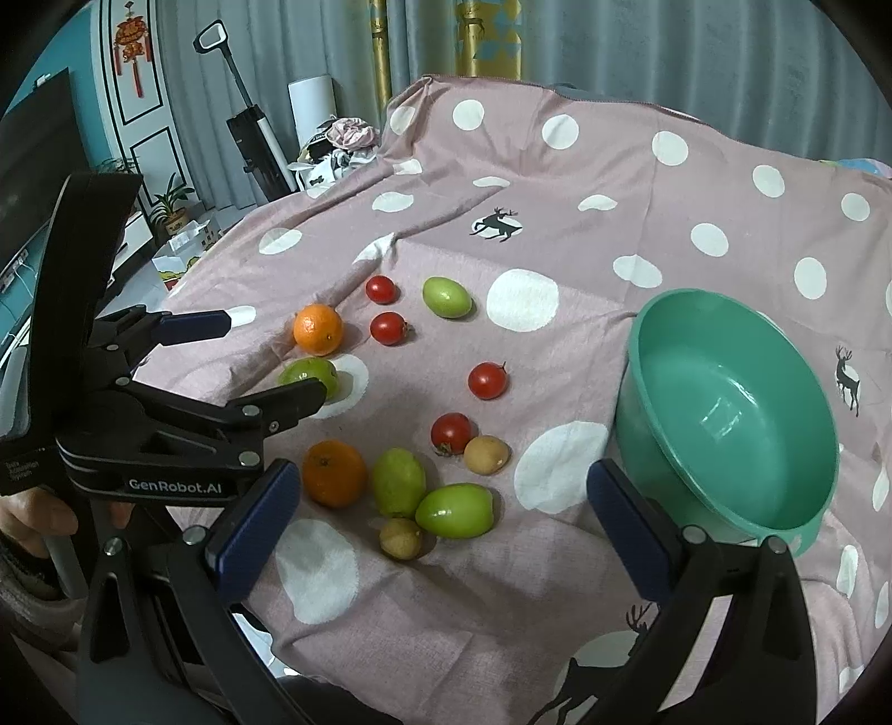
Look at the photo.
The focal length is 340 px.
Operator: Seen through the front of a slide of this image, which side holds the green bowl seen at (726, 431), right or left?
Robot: right
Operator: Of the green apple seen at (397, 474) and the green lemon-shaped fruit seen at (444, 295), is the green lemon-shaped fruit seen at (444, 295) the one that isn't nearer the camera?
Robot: yes
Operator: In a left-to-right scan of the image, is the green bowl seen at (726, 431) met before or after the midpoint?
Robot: after
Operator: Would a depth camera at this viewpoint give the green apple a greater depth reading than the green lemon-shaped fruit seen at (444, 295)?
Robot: no
